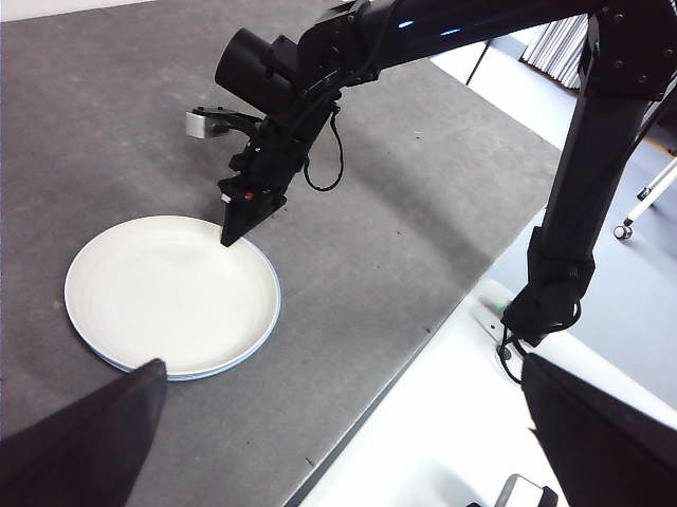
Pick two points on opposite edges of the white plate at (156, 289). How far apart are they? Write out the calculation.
Actual size ≈ 21.0 cm
Edges: (66, 275), (277, 318)
Size in pixels = √((277 − 66)² + (318 − 275)²) = 215 px
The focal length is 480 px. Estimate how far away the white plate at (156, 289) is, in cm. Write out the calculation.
Distance = focal length × actual size ÷ size in pixels = 480 × 21.0 ÷ 215 = 46.9 cm
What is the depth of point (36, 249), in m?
0.508
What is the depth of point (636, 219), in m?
2.358
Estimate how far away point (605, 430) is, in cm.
8.7
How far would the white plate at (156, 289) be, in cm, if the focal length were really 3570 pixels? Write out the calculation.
Distance = focal length × actual size ÷ size in pixels = 3570 × 21.0 ÷ 215 = 348.7 cm
